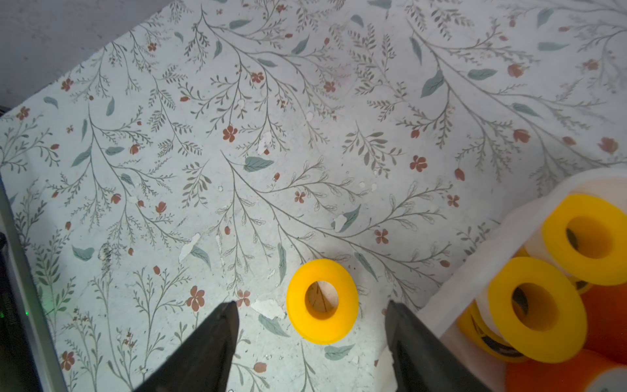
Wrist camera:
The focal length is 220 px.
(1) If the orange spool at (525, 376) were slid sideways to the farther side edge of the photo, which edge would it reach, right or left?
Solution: Left.
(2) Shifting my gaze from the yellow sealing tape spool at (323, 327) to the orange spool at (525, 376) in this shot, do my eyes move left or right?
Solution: Right.
